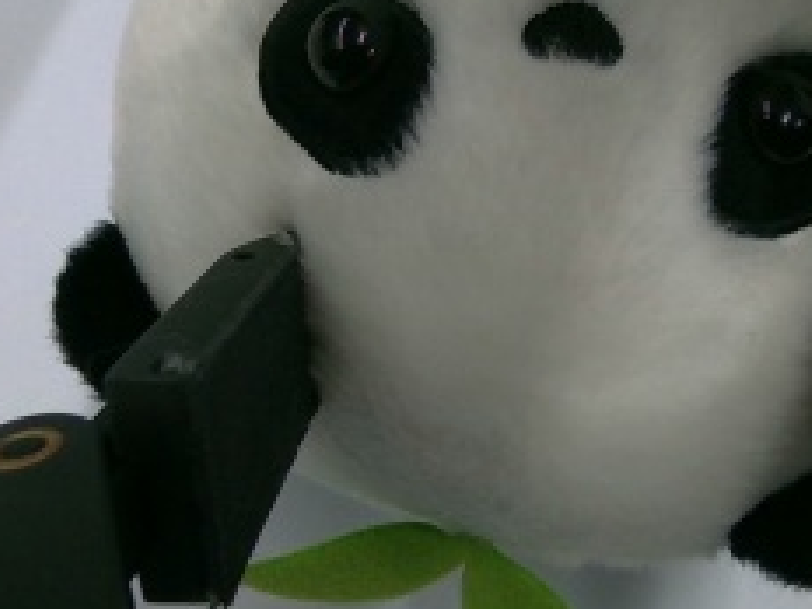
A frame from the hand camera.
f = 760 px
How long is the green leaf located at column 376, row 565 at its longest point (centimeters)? 3.9 cm
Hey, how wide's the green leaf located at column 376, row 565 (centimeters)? 1.2 cm
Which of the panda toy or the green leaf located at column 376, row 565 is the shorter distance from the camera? The panda toy
